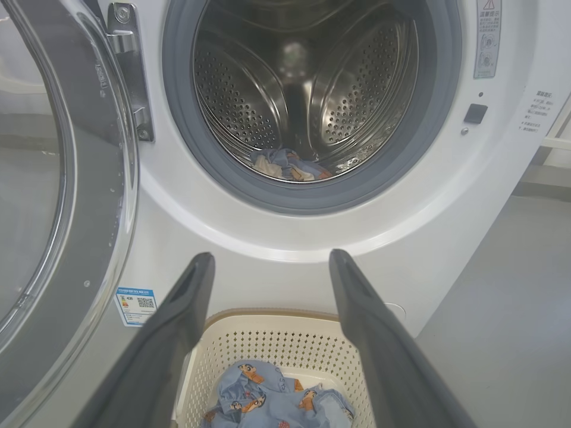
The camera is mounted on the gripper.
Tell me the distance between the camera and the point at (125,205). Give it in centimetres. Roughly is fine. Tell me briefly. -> 20 cm or so.
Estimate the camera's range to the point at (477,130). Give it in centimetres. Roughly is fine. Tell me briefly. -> Roughly 35 cm from the viewpoint.
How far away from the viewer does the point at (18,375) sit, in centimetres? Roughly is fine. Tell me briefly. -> About 16 cm.
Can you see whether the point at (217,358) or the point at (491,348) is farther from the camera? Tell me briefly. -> The point at (491,348) sits farther back.
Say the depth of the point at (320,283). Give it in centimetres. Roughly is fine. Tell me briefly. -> Roughly 47 cm from the viewpoint.
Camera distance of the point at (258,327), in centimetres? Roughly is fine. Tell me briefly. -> Looks like 47 cm.
